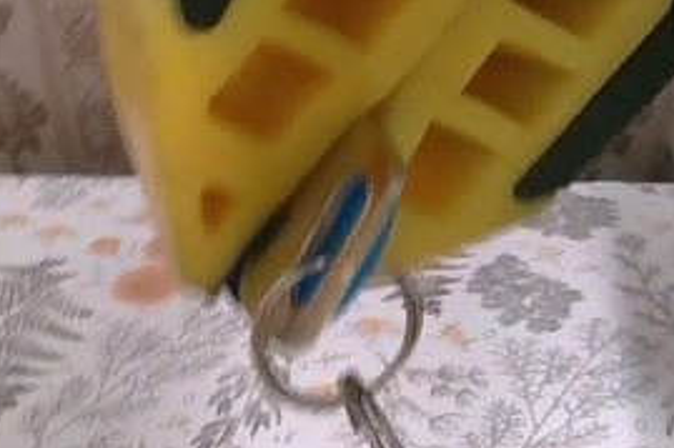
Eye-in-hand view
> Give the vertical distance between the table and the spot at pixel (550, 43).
approx. 10.0 in
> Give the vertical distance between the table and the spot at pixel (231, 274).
approx. 9.1 in
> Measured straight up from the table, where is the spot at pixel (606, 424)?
approx. 0.0 in
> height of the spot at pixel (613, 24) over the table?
approx. 10.0 in
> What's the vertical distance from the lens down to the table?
approx. 11.4 in
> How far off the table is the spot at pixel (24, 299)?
approx. 0.0 in
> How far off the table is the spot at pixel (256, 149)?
approx. 9.7 in
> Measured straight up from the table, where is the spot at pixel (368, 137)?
approx. 9.7 in
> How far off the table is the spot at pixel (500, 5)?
approx. 10.2 in
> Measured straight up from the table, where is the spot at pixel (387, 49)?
approx. 10.1 in
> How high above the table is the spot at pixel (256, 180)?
approx. 9.6 in
